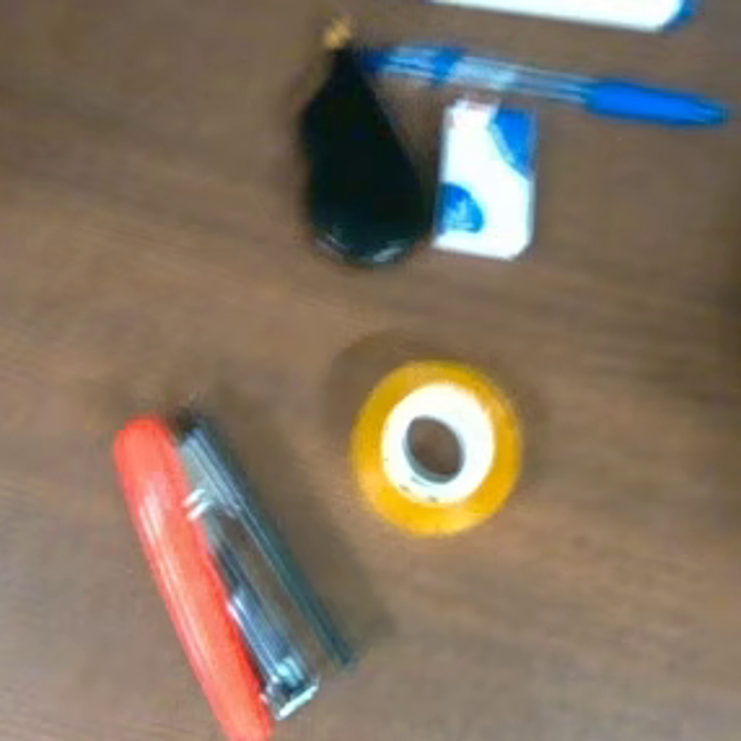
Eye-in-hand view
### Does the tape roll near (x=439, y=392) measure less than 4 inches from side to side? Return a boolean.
true

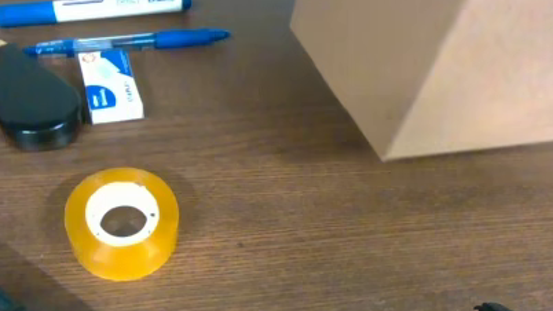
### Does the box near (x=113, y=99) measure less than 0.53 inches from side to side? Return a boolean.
false

